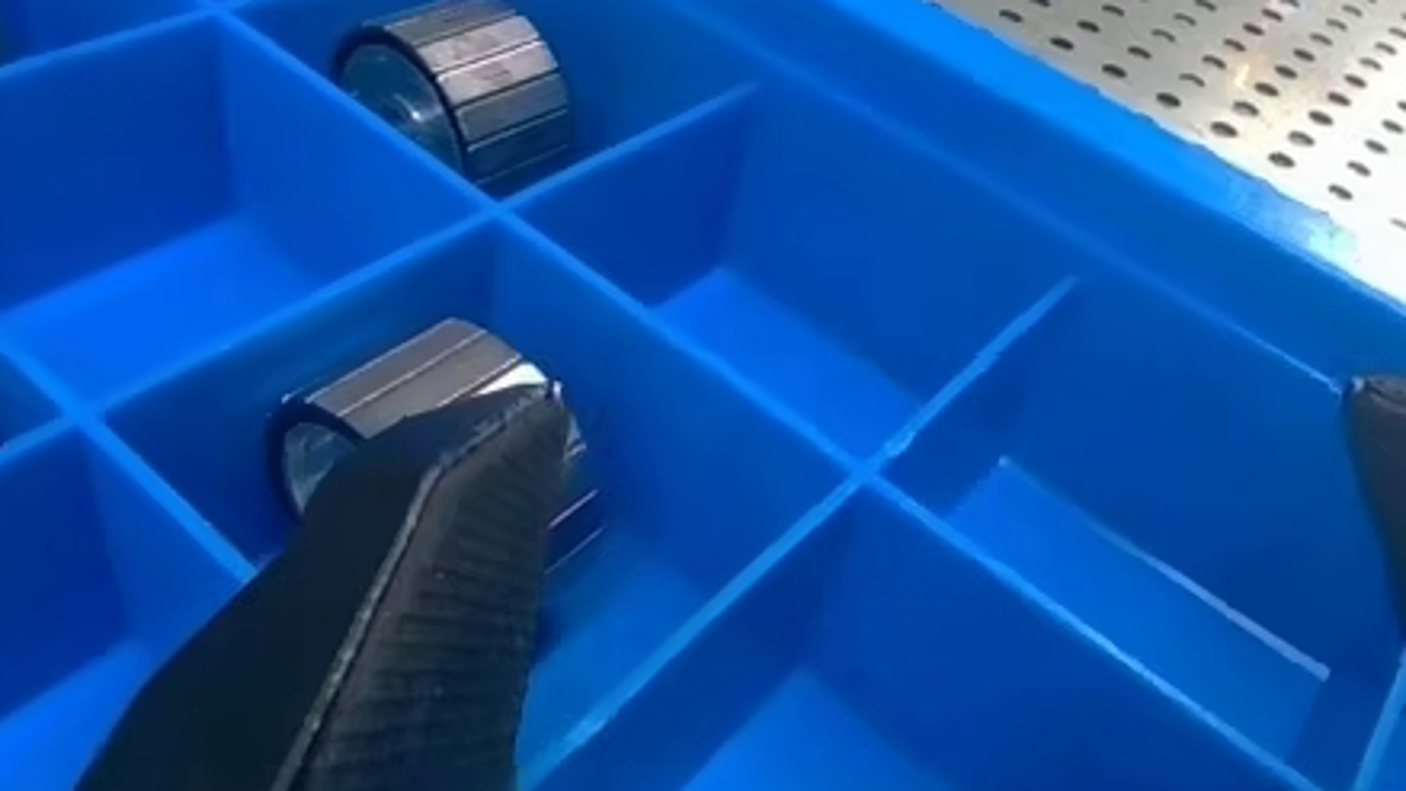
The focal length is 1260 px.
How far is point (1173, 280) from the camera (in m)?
0.164
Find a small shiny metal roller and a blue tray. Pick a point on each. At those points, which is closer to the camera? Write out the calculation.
Small shiny metal roller: pixel (456, 72), depth: about 18.0 cm
Blue tray: pixel (978, 718), depth: about 14.0 cm
Comparison: 14.0 < 18.0
Answer: blue tray
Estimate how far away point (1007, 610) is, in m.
0.131
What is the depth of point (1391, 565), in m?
0.096
